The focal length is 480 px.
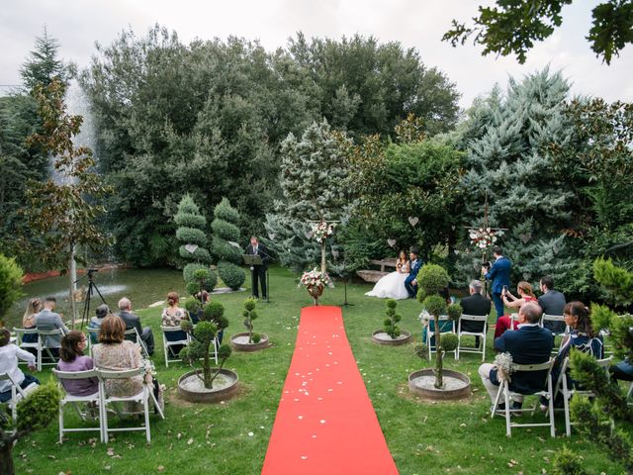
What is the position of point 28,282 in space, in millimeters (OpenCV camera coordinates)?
(-13311, 2078, 22109)

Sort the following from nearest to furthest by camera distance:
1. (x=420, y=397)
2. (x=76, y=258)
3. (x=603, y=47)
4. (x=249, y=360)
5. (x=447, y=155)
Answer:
(x=603, y=47) → (x=420, y=397) → (x=249, y=360) → (x=76, y=258) → (x=447, y=155)

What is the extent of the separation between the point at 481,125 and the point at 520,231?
4.19 metres

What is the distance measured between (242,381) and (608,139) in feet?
40.7

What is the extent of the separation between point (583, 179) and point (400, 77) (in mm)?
19140

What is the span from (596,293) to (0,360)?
14.4 m

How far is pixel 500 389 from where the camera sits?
232 inches

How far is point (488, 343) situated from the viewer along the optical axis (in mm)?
9844

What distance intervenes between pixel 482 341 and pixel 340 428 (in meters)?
4.77

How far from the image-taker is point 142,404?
651 centimetres

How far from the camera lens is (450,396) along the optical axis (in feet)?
22.3

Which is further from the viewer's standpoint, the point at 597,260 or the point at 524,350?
the point at 524,350

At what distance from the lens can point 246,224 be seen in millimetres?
25391

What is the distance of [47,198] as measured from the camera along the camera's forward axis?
11.4 metres

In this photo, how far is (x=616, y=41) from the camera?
7.92ft

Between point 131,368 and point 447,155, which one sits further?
point 447,155

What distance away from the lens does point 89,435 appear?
19.4ft

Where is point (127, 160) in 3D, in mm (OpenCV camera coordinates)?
(-9844, -3984, 24891)

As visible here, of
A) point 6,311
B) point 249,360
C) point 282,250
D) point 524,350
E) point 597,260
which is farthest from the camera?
point 282,250

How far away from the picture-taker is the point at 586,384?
2.69 m

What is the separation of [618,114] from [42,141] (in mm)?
14729

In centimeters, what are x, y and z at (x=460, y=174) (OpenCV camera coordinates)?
(460, -201, 1531)

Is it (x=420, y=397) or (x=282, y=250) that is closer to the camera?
(x=420, y=397)
